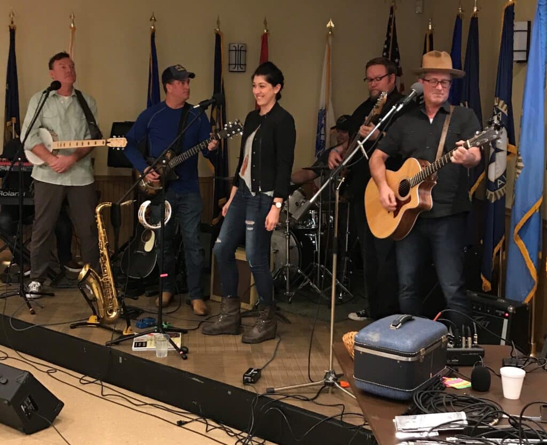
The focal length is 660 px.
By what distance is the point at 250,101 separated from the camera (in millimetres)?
6820

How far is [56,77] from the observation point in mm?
4793

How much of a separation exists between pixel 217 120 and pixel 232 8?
1178 millimetres

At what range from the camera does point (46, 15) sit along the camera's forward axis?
6.34m

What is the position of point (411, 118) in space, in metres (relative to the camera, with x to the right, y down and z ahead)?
(0.71, -0.53, 3.38)

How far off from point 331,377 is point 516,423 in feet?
5.10

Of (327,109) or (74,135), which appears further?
(327,109)

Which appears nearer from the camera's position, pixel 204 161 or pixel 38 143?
pixel 38 143

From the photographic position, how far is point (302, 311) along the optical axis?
190 inches

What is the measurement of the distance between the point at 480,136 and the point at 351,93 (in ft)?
13.4

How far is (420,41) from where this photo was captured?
6.75m

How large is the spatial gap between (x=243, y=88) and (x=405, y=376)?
522cm

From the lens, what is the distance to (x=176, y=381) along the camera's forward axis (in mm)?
3477

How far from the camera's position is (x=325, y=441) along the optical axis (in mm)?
2934

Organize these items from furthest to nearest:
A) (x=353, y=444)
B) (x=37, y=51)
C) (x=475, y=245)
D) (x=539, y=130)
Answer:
1. (x=37, y=51)
2. (x=475, y=245)
3. (x=539, y=130)
4. (x=353, y=444)

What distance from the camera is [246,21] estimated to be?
22.0 feet

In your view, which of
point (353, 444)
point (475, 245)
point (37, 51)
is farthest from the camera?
point (37, 51)

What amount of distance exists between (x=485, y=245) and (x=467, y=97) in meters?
1.09

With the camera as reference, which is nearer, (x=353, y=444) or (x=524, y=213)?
(x=353, y=444)

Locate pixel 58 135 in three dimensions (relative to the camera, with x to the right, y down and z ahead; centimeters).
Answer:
(-156, -63, 480)

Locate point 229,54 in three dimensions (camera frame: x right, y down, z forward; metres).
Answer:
(-0.44, -1.70, 6.69)

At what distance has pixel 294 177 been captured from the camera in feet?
18.7

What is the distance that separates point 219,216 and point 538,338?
3097 millimetres
